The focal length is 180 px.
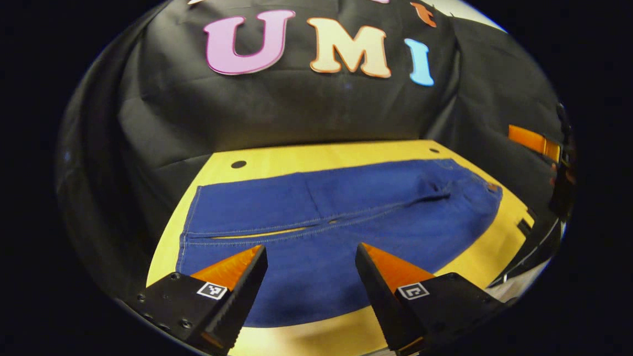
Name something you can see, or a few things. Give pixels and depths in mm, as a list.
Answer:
- jeans (340, 222): 323 mm
- wooden table (314, 156): 627 mm

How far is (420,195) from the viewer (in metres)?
0.38

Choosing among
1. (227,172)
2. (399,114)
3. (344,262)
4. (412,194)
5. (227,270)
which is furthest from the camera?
(399,114)

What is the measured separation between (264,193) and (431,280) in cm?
39.6

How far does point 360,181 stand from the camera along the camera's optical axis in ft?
1.49

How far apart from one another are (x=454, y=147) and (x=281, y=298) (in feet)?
3.81

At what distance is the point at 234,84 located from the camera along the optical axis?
0.50 m

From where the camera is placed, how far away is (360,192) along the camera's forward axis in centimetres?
41.1

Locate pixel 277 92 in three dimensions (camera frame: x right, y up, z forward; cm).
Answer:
(-14.2, 35.5, 56.2)

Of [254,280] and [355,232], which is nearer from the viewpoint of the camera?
[254,280]

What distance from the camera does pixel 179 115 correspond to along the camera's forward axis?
511mm

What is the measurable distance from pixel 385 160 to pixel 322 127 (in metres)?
0.29

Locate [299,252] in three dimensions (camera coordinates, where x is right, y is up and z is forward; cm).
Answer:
(-2.6, -13.7, 26.3)

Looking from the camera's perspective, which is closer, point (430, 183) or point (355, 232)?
point (355, 232)

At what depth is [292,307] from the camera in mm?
170

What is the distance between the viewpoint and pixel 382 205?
1.183 feet

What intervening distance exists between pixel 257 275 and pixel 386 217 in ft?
0.94

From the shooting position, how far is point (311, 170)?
535 mm
